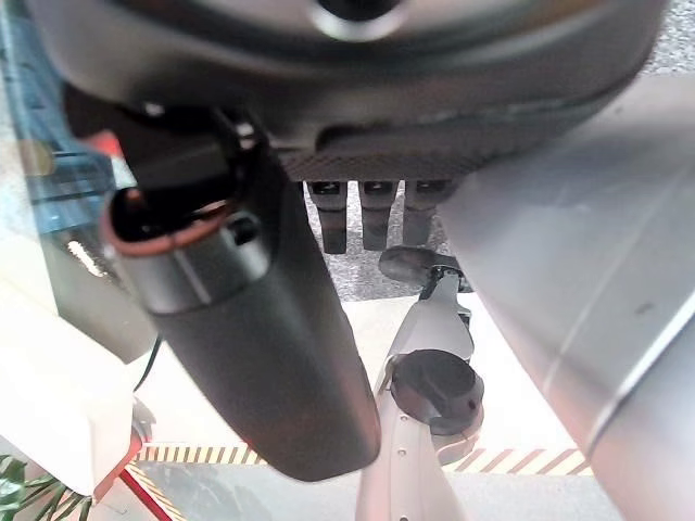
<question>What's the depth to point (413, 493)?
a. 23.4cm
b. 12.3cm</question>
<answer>a.</answer>
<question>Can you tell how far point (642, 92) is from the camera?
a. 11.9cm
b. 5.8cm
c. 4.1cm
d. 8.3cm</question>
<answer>d.</answer>
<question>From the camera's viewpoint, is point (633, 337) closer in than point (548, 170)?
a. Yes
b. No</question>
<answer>a.</answer>
